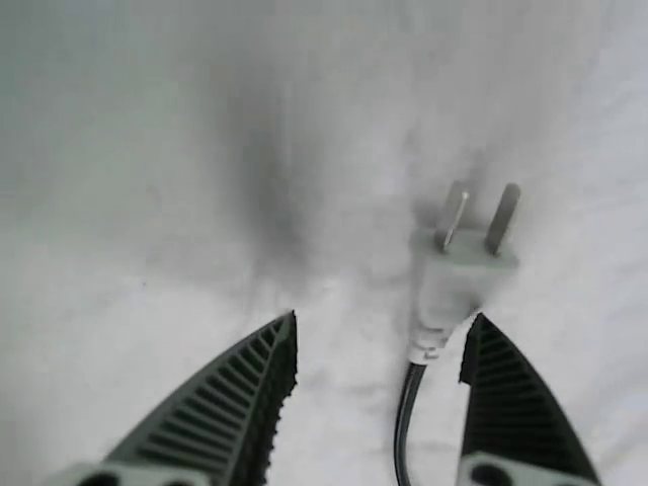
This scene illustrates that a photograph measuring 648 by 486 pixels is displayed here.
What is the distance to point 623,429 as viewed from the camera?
142 mm

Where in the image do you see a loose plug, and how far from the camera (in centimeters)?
(461, 265), 10.9 centimeters

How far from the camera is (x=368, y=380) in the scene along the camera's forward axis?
141 mm

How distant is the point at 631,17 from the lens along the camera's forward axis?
0.284 ft

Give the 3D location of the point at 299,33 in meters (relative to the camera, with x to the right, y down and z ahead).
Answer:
(-0.003, -0.042, 0.094)

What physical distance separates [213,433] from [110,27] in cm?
8.5

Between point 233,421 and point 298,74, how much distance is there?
73mm

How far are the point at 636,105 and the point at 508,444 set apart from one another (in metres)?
0.072

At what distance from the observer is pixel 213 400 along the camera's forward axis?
0.094m

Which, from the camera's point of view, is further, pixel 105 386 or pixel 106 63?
pixel 105 386

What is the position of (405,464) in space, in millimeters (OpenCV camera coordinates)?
(32, 79, 162)

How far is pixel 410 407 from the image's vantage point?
0.476ft

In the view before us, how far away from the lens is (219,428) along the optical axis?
89 millimetres

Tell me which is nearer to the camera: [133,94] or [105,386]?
[133,94]

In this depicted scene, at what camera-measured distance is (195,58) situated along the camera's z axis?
3.84 inches

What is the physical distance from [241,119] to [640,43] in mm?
82

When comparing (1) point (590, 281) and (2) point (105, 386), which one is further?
(2) point (105, 386)

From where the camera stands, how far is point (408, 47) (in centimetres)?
9.3
